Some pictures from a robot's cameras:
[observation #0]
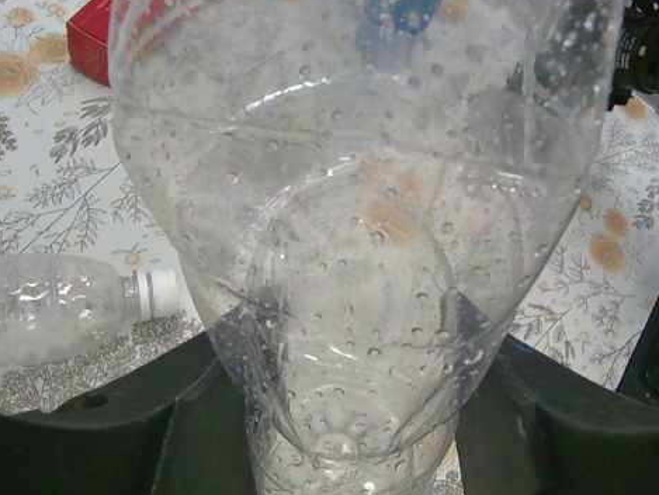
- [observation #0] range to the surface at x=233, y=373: 96 mm.
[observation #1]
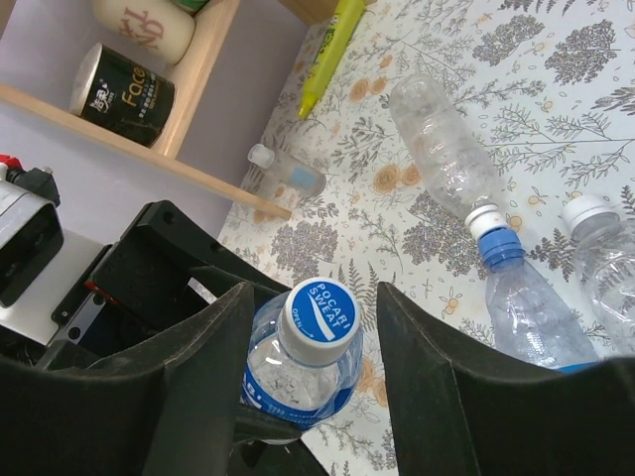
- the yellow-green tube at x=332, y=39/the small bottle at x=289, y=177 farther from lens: The yellow-green tube.
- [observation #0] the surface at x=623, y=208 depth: 537 mm.
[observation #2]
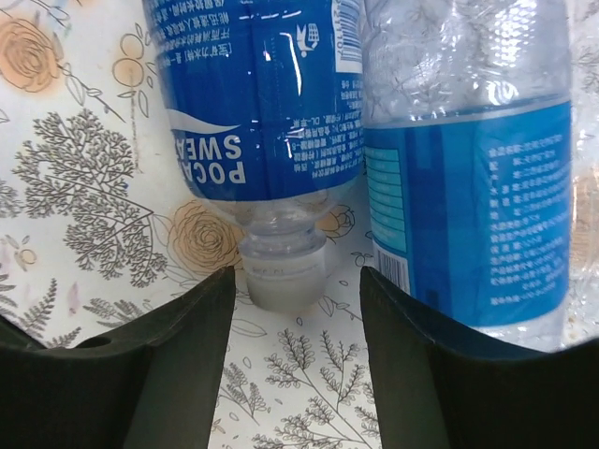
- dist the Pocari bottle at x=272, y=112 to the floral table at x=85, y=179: 114 mm.
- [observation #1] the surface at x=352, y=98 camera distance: 599 mm.
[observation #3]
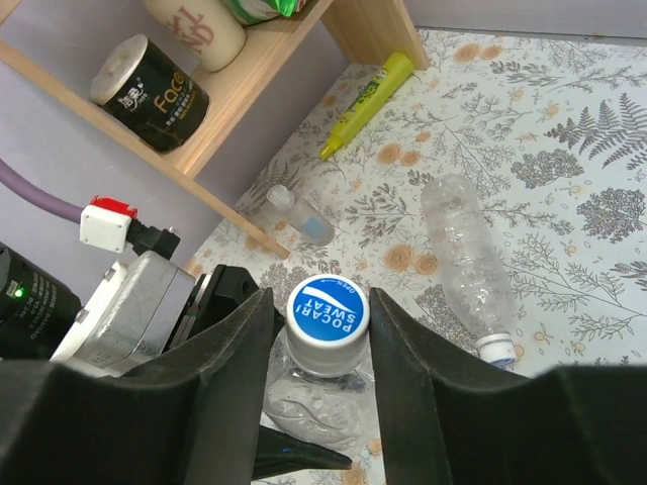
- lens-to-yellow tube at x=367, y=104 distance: 642 mm.
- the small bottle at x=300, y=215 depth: 537 mm.
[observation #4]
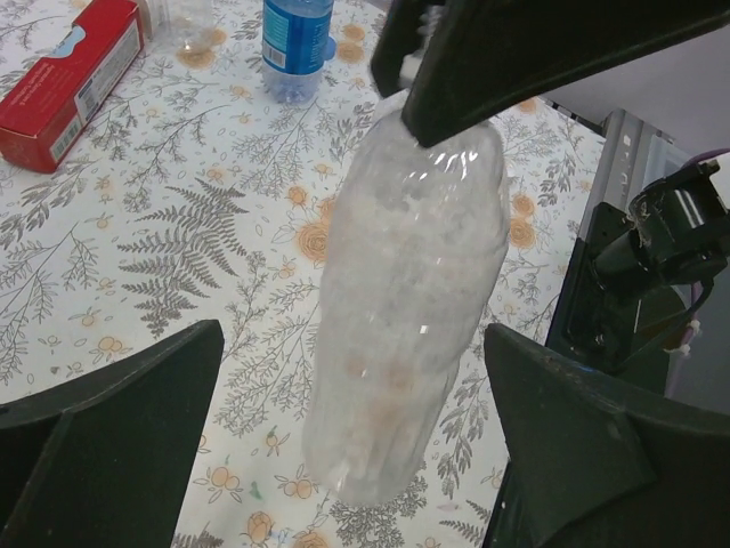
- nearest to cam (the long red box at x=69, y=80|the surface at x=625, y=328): The long red box at x=69, y=80.
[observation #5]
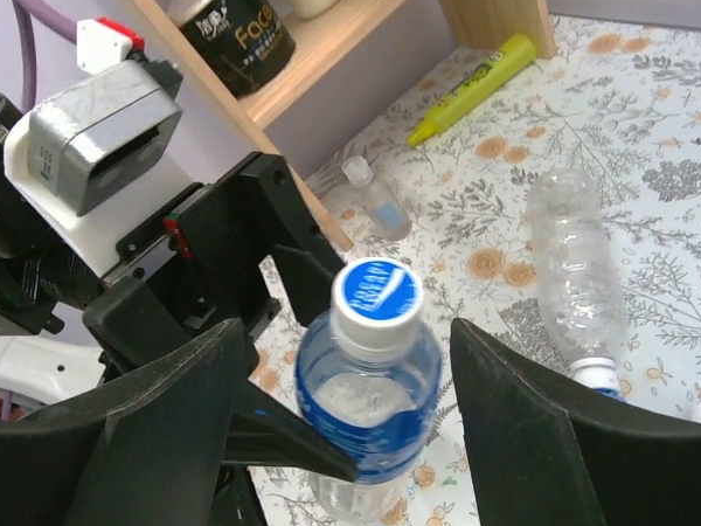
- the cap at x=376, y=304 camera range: 148 mm.
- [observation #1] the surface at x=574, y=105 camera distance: 349 mm.
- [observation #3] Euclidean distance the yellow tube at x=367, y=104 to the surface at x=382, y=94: 31 mm.
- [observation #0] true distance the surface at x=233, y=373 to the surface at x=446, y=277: 40 mm.
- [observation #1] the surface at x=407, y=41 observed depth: 545 mm.
